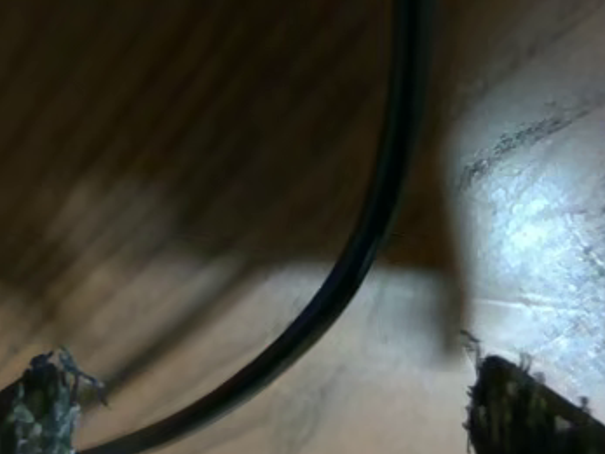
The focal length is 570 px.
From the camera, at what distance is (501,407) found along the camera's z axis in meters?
0.093

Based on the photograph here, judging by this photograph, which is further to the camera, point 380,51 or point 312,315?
point 312,315

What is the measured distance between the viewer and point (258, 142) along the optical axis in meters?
0.088

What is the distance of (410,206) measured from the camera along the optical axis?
3.65 inches

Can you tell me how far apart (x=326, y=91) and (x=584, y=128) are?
39mm

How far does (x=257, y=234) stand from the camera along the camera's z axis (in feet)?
0.315

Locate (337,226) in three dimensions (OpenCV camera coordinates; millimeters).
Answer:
(6, 0, 95)

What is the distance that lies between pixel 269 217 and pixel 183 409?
4.9 centimetres

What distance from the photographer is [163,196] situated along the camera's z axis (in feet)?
0.305

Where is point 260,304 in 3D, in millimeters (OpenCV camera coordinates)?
(-8, 14, 103)

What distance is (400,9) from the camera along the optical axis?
7.8 cm

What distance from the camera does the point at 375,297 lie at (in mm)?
102

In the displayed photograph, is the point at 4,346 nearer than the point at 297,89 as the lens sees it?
No

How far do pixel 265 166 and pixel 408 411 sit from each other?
2.32 inches

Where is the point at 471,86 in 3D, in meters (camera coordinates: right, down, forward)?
(0.024, -0.020, 0.083)

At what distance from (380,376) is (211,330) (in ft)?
0.110

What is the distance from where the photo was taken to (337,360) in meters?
0.109

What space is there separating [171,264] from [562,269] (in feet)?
0.218

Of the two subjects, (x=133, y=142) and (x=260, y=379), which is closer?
(x=133, y=142)

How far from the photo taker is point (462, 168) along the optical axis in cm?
8.9

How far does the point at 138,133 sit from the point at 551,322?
78 mm
